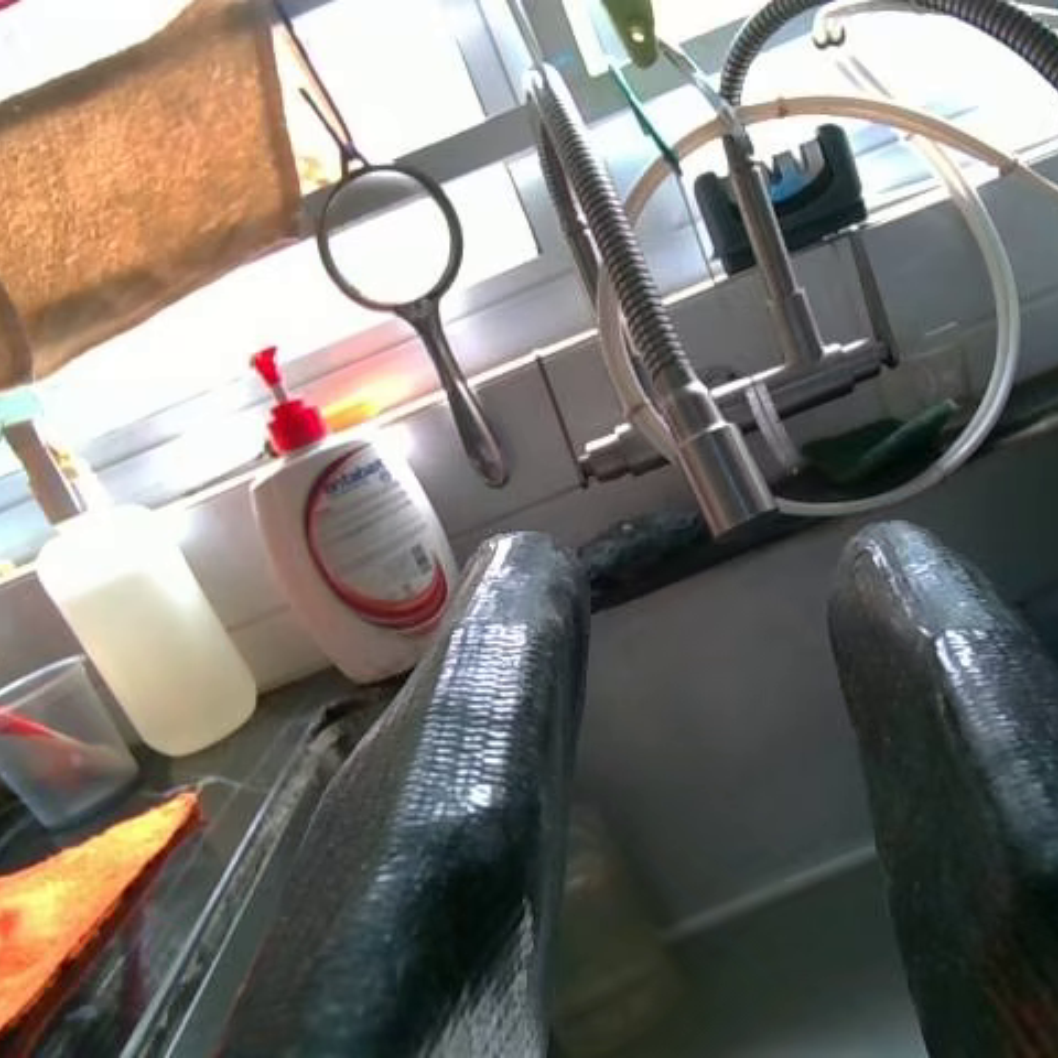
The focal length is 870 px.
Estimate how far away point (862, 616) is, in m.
0.089
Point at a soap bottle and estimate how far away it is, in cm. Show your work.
Location: (351, 530)
Opposite edges: (264, 545), (410, 472)
Apparent span = sqrt((410 - 264)^2 + (545 - 472)^2) = 163 px
Physical span: about 8.5 cm
Depth = focal length * physical span / apparent span = 870 * 8.5 / 163 = 45.4 cm
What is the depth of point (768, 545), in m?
0.475
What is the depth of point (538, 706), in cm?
6.7
